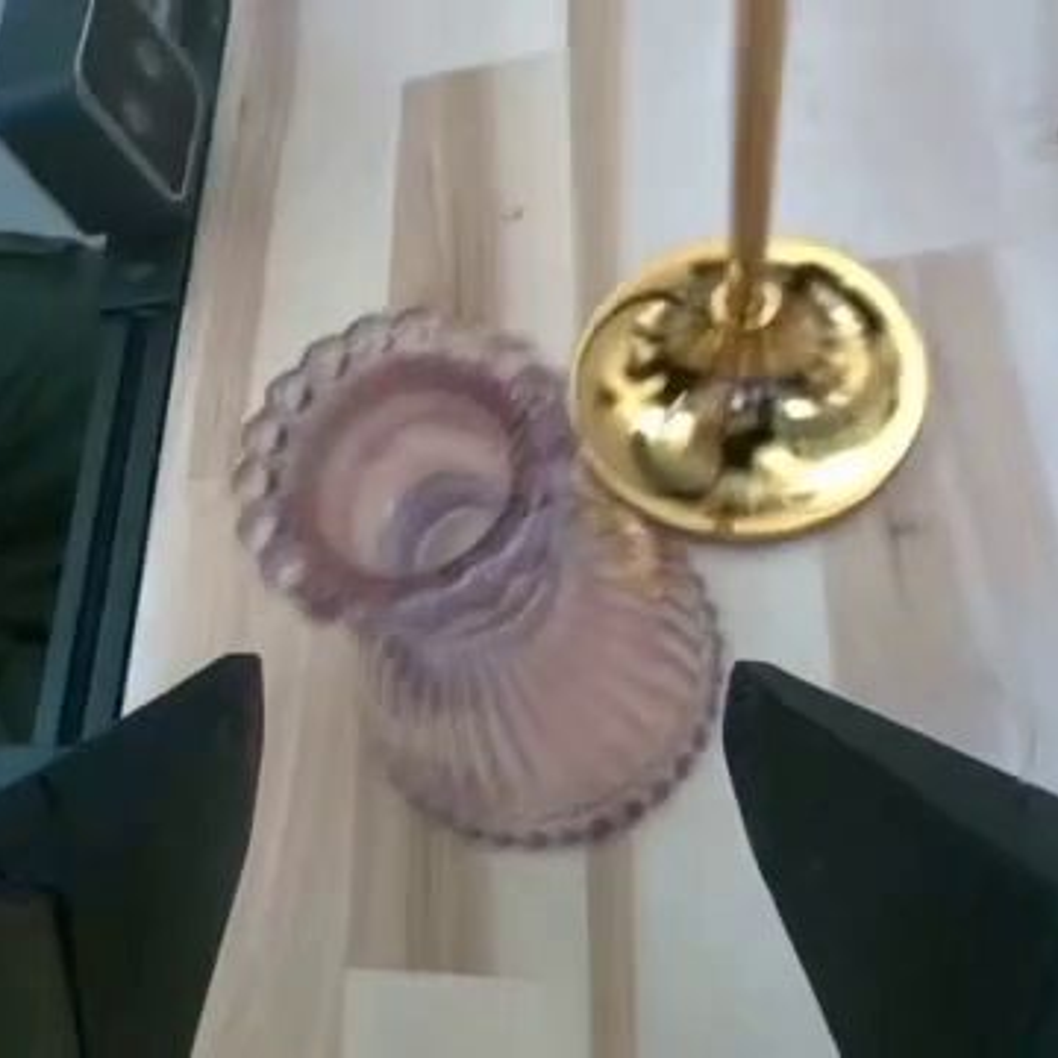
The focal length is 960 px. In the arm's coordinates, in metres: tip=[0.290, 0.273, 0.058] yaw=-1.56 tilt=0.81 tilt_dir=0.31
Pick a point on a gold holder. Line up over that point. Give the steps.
Gold holder: at (750, 386)
Where the gripper would land: (582, 785)
Offset right in the picture ≈ 0.037 m
Offset up in the picture ≈ 0.071 m
Picture right, in the arm's axes = (cos(yaw), sin(yaw)) = (cos(-1.56), sin(-1.56)) = (0.011, -1.000)
Picture up, in the arm's axes = (-sin(yaw), cos(yaw)) = (1.000, 0.011)
Move = offset right * picture right + offset up * picture up = 0.037 * (0.011, -1.000) + 0.071 * (1.000, 0.011) = (0.071, -0.036) m
New position = tip + move = (0.290, 0.273) + (0.071, -0.036) = (0.361, 0.237) m
Distance to move = sqrt(0.071^2 + (-0.036)^2) = 0.080 m
Already lined up (within 0.02 m)? 0.080 >= 0.02, so no
